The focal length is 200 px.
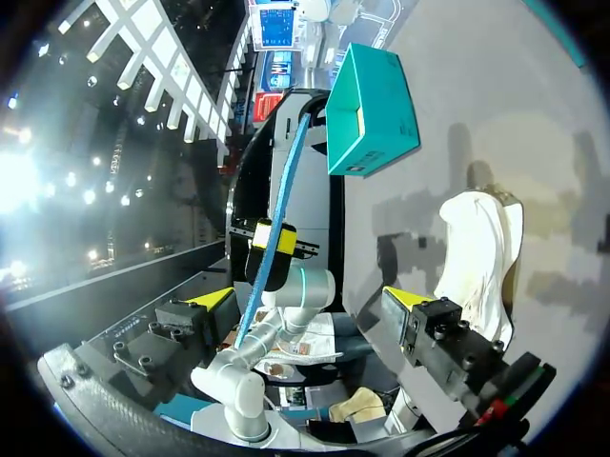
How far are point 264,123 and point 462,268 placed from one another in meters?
2.904

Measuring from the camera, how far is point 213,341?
7.4cm

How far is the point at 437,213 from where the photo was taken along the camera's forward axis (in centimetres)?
33.9

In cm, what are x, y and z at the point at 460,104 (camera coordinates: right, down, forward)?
(26.4, -20.1, 23.4)

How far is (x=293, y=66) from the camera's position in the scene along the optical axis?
5.250 m

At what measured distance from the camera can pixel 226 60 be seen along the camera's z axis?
4.841m

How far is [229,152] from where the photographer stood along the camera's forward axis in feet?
17.687

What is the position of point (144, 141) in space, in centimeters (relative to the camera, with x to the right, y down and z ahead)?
(-372.6, -177.0, 317.0)

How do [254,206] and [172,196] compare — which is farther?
[172,196]

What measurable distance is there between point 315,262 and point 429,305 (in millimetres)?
2671

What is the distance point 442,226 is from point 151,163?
527.0cm

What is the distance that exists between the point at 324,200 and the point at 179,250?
4.244 meters

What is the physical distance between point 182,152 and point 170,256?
2780 mm

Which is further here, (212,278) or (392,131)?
(212,278)

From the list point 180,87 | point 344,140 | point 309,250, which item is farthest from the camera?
point 180,87

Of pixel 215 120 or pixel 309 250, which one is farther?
pixel 215 120

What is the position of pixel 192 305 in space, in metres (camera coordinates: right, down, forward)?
(-0.051, 0.037, 0.071)

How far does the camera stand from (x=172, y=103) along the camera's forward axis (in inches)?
145.69

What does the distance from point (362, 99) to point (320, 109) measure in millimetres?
2659

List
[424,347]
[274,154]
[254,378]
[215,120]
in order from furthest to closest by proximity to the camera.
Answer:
[215,120]
[274,154]
[254,378]
[424,347]

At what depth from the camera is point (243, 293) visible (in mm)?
2639

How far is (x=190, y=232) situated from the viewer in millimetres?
4985

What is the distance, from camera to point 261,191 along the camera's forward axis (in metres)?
2.691
